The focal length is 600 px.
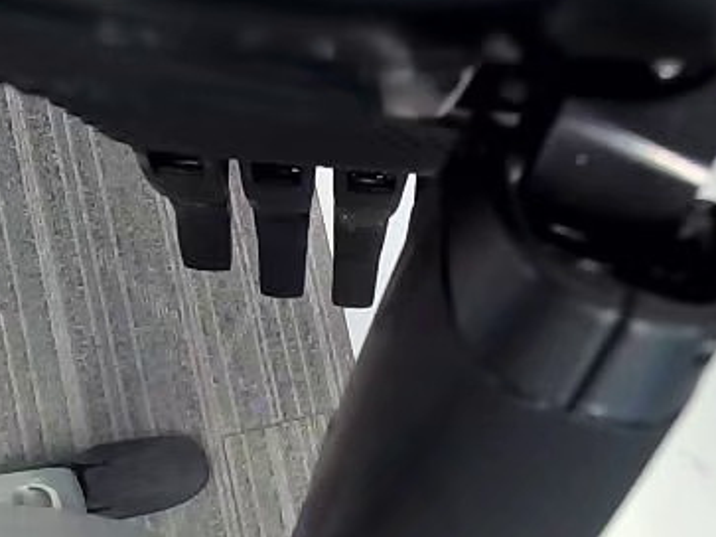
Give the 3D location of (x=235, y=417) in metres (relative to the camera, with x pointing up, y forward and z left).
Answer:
(-0.147, 0.584, 0.121)

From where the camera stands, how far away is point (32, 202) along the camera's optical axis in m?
0.57

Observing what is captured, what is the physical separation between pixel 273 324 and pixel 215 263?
18.19 inches

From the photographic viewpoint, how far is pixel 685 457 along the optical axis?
0.830ft

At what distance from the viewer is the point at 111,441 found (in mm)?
547

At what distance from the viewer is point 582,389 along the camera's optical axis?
4.6cm

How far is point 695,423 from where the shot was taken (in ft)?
0.80

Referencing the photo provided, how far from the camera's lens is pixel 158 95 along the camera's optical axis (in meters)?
0.06

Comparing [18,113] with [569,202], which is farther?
[18,113]

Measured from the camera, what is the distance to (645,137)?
0.164 ft

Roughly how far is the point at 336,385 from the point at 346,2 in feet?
1.95

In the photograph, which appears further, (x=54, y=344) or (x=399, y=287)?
(x=54, y=344)

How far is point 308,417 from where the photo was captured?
60.6 cm

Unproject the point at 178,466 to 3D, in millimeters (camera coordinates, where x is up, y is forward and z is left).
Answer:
(-181, 542, 165)

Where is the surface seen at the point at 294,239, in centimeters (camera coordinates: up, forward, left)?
(0.7, 15.6, 1.7)

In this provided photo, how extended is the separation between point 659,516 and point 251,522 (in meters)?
0.40

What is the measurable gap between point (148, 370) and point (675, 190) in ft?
1.89

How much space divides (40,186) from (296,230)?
518mm

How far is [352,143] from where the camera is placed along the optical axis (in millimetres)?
68

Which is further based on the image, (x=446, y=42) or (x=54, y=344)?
(x=54, y=344)

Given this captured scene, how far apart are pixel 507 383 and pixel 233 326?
1.888 ft
